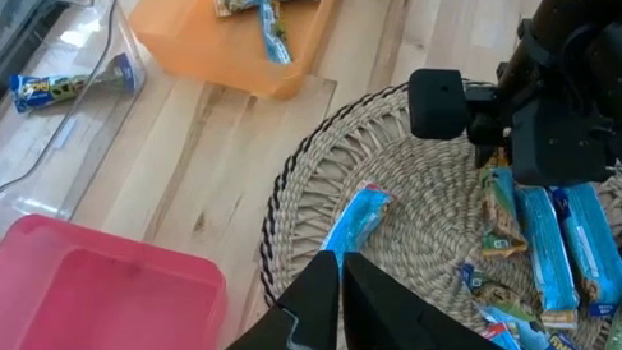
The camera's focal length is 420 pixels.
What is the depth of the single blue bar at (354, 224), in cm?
38.4
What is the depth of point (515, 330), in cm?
32.7
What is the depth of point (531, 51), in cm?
26.6
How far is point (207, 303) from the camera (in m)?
0.37
